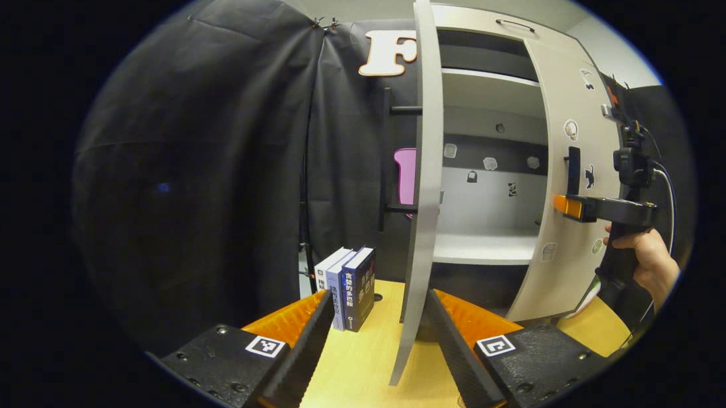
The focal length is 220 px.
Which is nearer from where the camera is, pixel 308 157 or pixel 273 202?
pixel 273 202

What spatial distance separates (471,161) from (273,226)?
0.687 metres

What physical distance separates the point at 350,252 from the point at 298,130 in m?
0.489

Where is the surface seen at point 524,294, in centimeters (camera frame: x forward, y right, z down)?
(32.7, 35.6, 23.4)

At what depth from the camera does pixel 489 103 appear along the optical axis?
1.566ft

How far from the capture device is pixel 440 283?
0.581m

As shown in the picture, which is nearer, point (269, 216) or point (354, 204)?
point (269, 216)

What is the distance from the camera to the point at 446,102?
1.759 feet

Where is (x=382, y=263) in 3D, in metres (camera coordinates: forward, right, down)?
(0.793, 0.072, 0.263)

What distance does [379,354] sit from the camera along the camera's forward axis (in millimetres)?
419

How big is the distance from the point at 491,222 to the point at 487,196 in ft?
0.323

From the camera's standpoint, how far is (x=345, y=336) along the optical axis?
49.4 centimetres

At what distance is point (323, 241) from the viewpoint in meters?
0.784

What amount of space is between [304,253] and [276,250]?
0.507 feet

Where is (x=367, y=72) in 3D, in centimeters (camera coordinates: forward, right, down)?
(64.2, 0.5, -55.4)

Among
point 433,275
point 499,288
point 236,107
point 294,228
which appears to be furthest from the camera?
point 294,228

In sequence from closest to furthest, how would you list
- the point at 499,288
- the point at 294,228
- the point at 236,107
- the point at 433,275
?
the point at 236,107, the point at 499,288, the point at 433,275, the point at 294,228

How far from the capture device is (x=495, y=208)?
1.897 feet

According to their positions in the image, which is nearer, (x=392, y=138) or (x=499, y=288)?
(x=499, y=288)

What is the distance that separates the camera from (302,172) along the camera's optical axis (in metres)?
0.729

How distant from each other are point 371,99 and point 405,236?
58.5 cm

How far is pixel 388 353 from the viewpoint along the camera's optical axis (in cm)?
42.2

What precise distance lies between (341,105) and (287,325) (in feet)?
2.578
